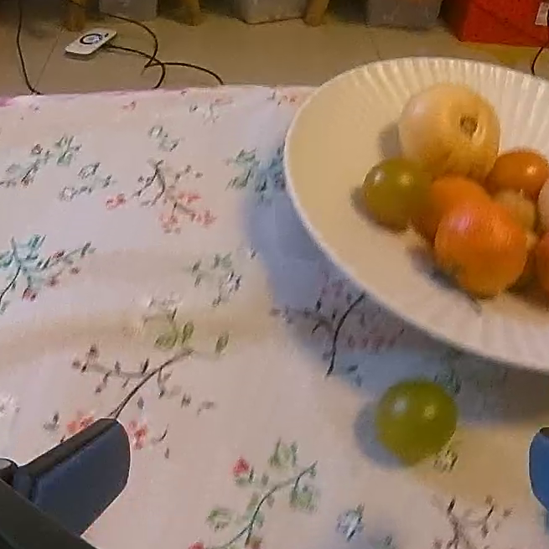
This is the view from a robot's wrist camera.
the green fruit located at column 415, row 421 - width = 0.029 meters
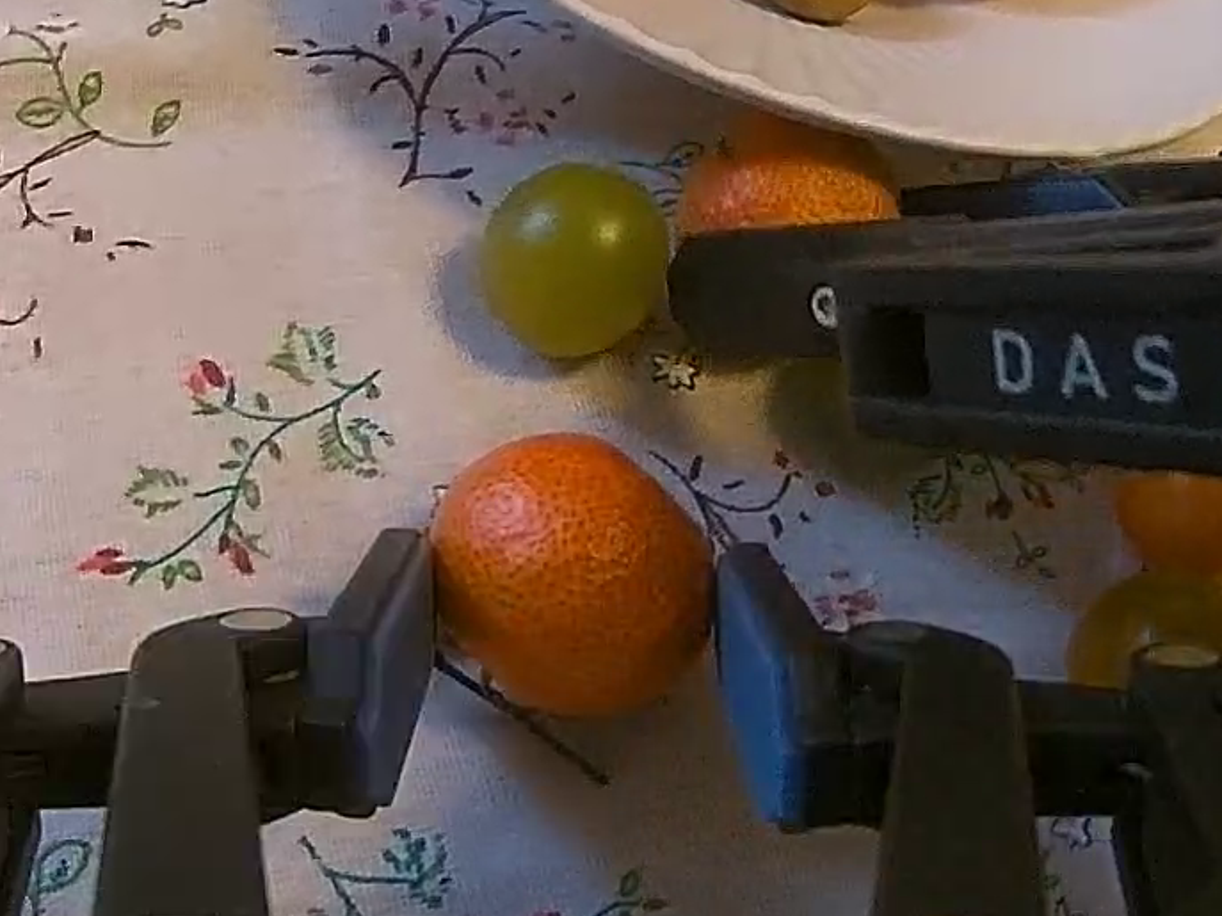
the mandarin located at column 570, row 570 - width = 0.035 meters
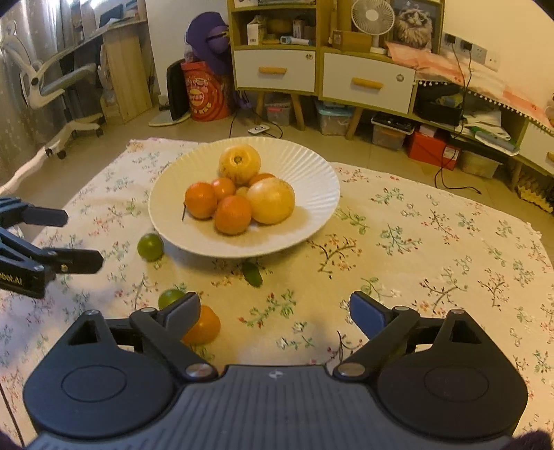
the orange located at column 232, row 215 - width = 0.035 meters
